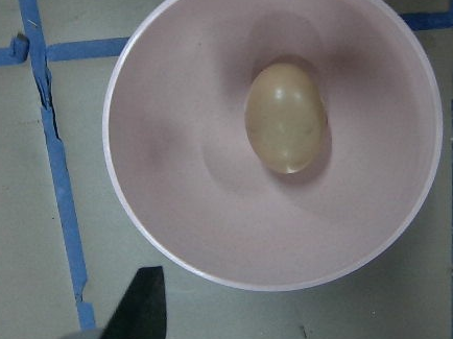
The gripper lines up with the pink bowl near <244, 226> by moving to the left.
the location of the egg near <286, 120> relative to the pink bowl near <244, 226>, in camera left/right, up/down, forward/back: 22 mm right, 58 mm up and 18 mm back
